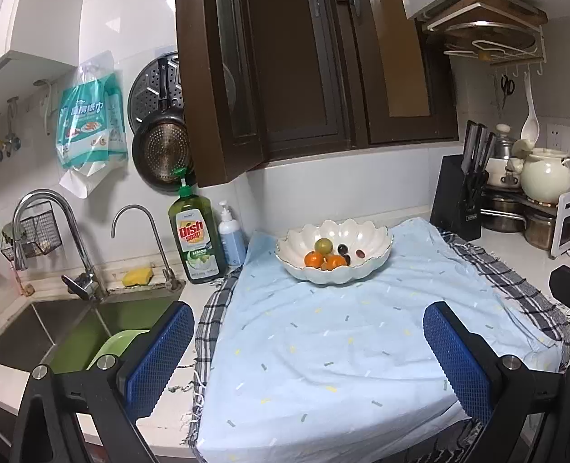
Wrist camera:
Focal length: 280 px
Input: distance between the blue cloth at (335, 351) and the sink at (81, 324)? Tell me briefly.
Output: Somewhere around 0.709 metres.
Input: Please report the distance between the lens and the blue cloth at (335, 351). Tell me briefly.
Output: Close to 0.409 metres.
Input: depth from camera for the sink at (81, 324)
Answer in a sentence.
Output: I'd say 0.619 metres.
Input: Which one is closer to the lens, the point at (194, 29) or the point at (387, 205), in this image? Answer in a sentence.
Output: The point at (194, 29) is nearer the lens.
